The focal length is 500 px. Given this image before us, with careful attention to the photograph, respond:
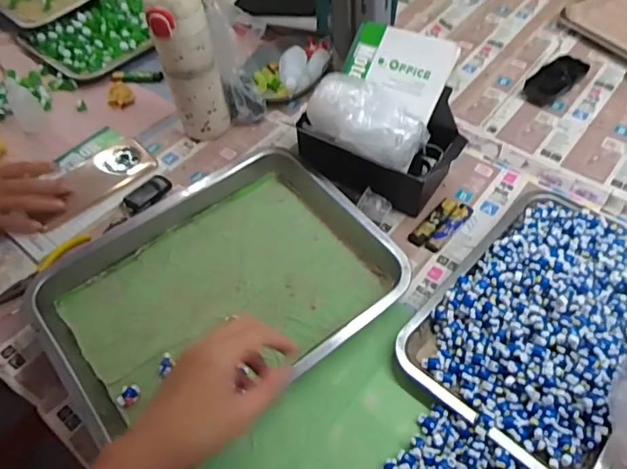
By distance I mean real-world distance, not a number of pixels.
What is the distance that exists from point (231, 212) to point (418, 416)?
333mm

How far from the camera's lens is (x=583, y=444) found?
44.8 cm

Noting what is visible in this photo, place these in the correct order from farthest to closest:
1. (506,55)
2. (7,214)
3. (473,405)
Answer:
(506,55) > (7,214) > (473,405)

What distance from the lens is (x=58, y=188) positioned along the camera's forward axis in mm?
691

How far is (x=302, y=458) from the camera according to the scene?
0.471 metres

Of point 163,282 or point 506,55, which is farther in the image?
point 506,55

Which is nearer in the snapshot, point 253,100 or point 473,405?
point 473,405

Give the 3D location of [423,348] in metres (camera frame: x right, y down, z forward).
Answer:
(0.116, 0.119, 0.530)

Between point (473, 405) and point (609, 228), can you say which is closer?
point (473, 405)

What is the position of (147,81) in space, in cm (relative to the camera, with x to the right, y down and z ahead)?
(-29.2, -26.9, 88.7)

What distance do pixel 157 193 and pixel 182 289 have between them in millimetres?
157

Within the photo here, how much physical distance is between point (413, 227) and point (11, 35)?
98.2cm

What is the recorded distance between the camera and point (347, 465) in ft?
1.535

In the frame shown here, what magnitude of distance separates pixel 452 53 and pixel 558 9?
410 millimetres

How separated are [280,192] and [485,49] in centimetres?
47.9

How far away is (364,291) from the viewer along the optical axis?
581 millimetres

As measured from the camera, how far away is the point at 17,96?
807mm

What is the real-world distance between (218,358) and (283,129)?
17.63 inches

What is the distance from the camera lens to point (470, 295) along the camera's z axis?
533 mm

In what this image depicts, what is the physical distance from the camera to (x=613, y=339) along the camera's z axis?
1.572 ft

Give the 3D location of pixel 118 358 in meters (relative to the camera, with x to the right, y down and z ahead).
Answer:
(-0.210, 0.134, 0.542)

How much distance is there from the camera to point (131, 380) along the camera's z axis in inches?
20.83

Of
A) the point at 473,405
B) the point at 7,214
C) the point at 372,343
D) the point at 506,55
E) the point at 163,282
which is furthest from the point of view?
the point at 506,55
